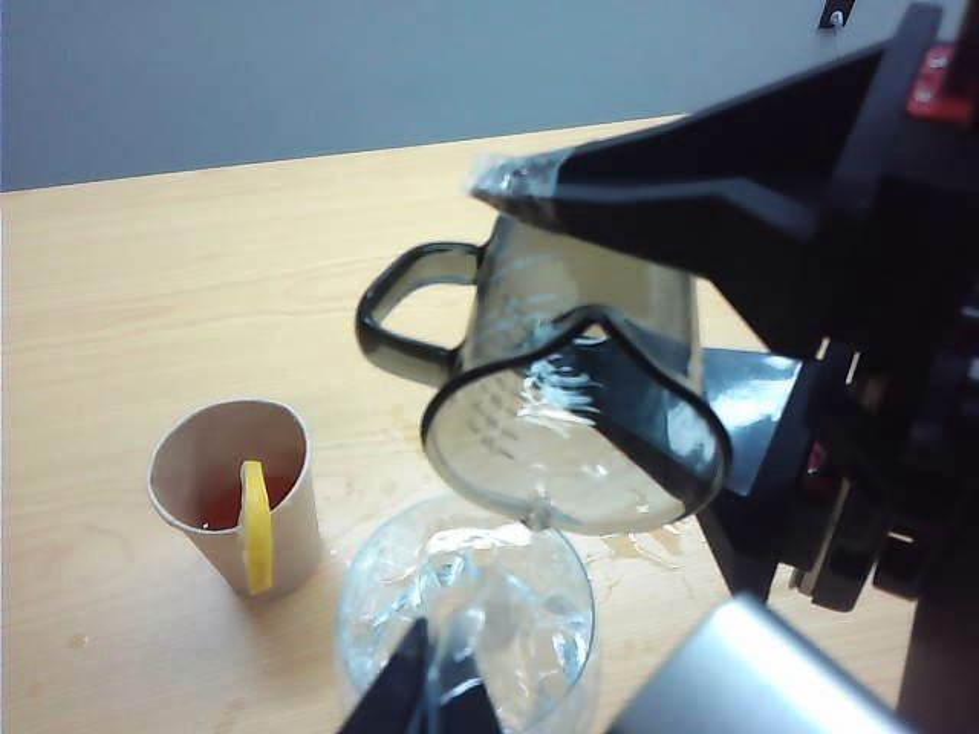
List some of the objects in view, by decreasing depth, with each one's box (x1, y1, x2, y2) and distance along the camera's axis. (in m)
white paper cup: [148, 399, 321, 596], 0.357 m
lemon slice: [239, 460, 274, 595], 0.276 m

